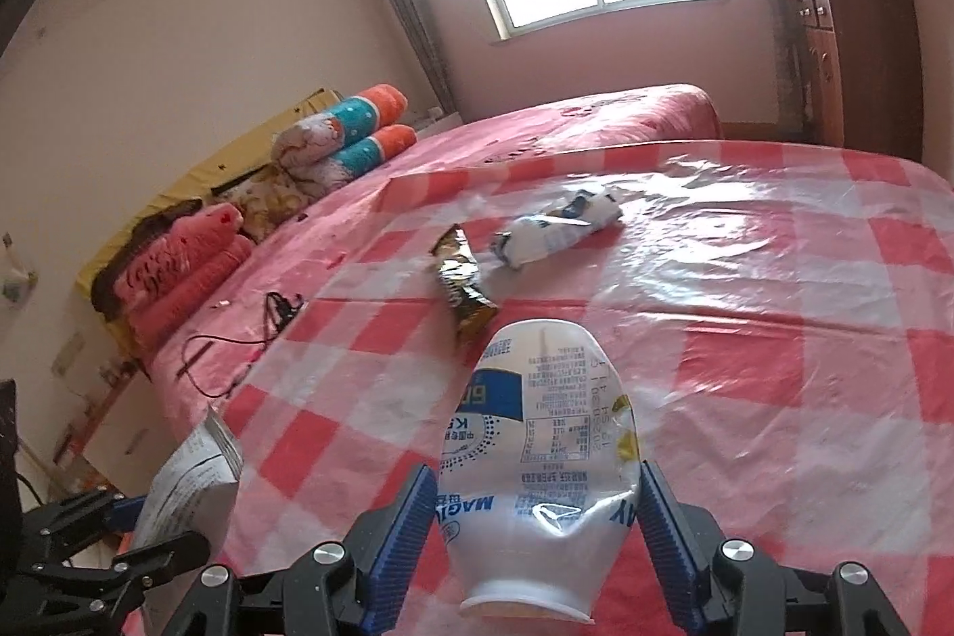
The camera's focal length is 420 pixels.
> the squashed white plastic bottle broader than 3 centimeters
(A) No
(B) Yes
(B)
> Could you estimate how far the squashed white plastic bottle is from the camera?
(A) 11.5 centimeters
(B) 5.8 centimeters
(A)
